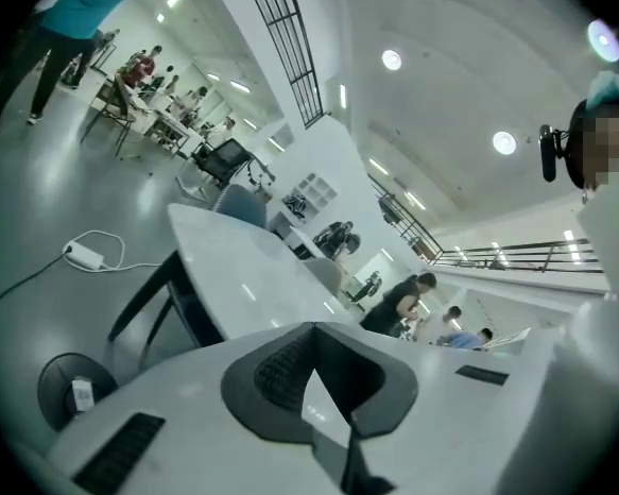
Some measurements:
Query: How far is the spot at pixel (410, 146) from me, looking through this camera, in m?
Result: 5.2 m.
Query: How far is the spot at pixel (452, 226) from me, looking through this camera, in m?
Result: 5.5 m.
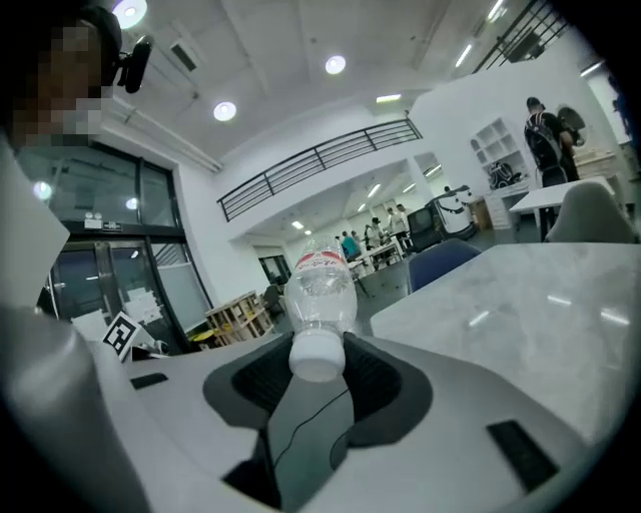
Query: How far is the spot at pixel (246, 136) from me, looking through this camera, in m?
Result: 3.3 m.
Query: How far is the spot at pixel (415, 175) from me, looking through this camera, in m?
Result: 3.3 m.
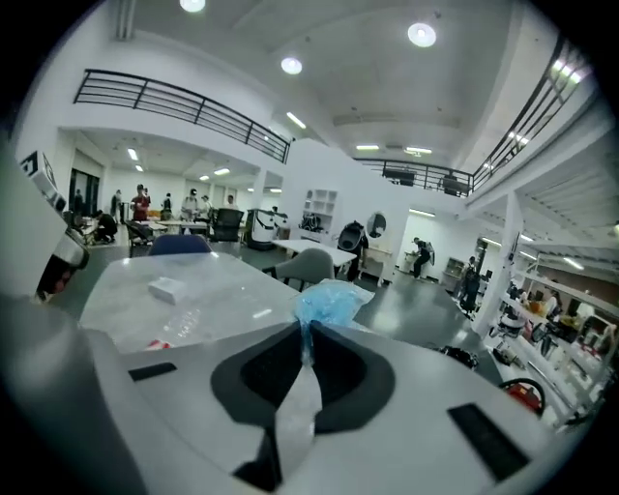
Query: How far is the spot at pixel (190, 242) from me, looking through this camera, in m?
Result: 0.7 m.
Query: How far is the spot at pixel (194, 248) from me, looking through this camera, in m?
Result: 0.7 m.
